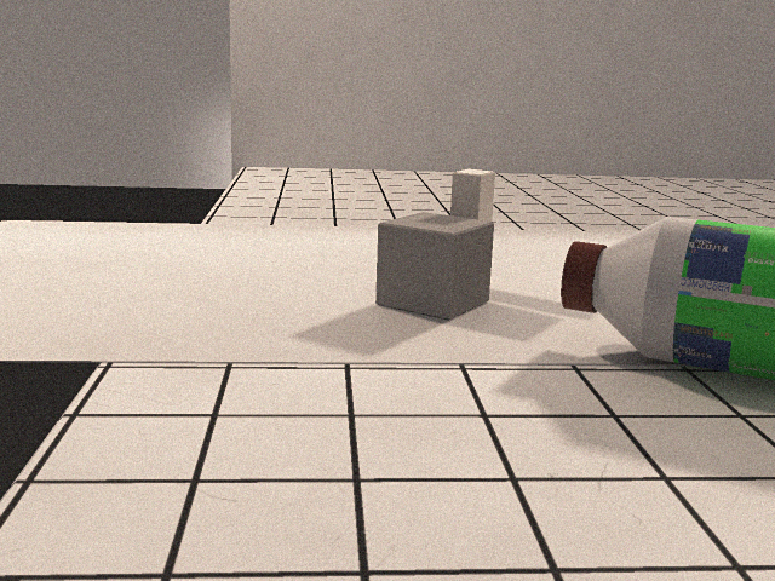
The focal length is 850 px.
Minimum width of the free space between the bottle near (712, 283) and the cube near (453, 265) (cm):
5.3
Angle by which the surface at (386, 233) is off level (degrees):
90
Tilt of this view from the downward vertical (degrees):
75
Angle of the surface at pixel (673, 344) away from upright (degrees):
32
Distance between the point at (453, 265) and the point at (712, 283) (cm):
12.0
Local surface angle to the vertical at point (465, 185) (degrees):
0
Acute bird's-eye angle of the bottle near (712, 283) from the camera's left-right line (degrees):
27
